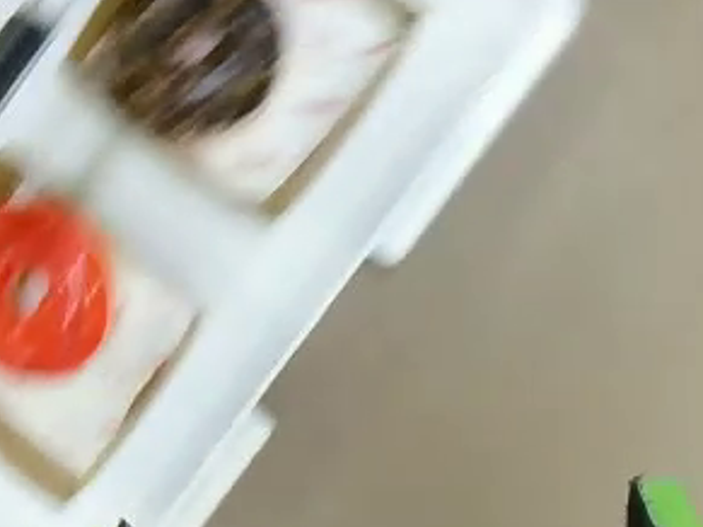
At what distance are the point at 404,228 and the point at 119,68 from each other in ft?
0.539

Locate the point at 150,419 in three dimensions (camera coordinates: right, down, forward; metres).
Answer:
(-0.106, 0.083, 0.452)

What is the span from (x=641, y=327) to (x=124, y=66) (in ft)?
0.981

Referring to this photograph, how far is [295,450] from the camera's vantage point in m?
0.454

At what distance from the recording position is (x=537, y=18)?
424 mm

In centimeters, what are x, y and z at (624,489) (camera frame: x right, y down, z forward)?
(14.7, 12.0, 44.4)

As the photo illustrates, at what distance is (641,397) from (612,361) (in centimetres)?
2.6

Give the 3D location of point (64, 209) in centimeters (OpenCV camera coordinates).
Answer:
(-14.7, -2.8, 43.1)

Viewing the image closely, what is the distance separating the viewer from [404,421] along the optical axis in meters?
0.451

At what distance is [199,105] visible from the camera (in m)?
0.427

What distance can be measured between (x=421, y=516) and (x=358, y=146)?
197mm

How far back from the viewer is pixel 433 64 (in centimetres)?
44.2

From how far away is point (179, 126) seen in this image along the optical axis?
42.7 cm

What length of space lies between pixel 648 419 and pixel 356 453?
0.157 meters

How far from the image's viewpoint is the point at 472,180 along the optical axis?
1.473ft

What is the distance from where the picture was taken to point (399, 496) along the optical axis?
1.480 ft

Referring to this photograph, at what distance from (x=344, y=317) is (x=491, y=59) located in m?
0.153

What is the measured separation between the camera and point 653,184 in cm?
44.3
